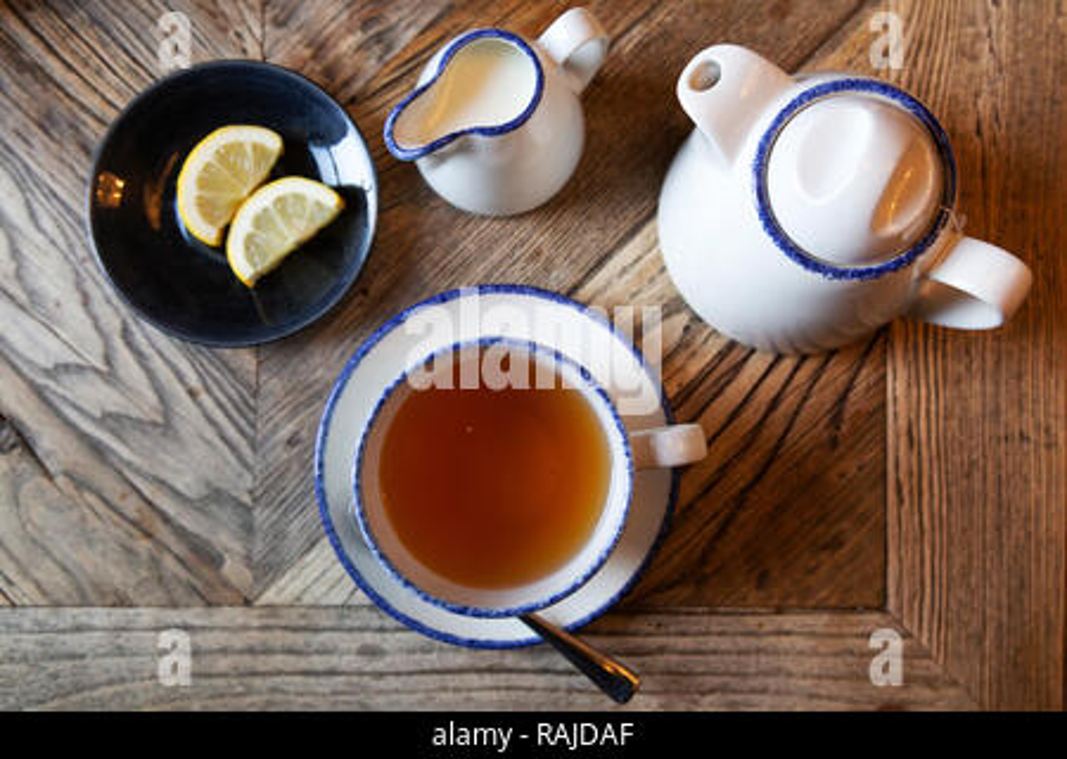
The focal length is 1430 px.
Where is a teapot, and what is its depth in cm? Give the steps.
Pixel: (819, 212)
Edge pixels: (686, 141), (1013, 311)
Apparent span = sqrt((1013 - 686)^2 + (311 - 141)^2) = 369 px
True span ≈ 13.9 cm
Distance from the camera = focal length * true span / apparent span = 1430 * 13.9 / 369 = 53.9 cm
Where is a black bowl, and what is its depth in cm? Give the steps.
Pixel: (197, 266)
Edge pixels: (122, 295), (337, 105)
Apparent span = sqrt((337 - 122)^2 + (295 - 105)^2) = 287 px
True span ≈ 12.6 cm
Distance from the camera = focal length * true span / apparent span = 1430 * 12.6 / 287 = 62.8 cm
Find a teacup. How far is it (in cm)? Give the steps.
Pixel: (468, 480)
Edge pixels: (356, 513), (698, 428)
Apparent span = sqrt((698 - 356)^2 + (513 - 428)^2) = 352 px
True span ≈ 13.7 cm
Distance from the camera = focal length * true span / apparent span = 1430 * 13.7 / 352 = 55.7 cm
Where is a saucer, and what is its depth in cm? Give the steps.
Pixel: (515, 323)
Edge pixels: (354, 575), (624, 337)
Apparent span = sqrt((624 - 354)^2 + (575 - 337)^2) = 360 px
True span ≈ 15.1 cm
Distance from the camera = focal length * true span / apparent span = 1430 * 15.1 / 360 = 60.0 cm
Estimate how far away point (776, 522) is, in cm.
63.1
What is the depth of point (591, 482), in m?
0.584
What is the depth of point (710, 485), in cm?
63.0
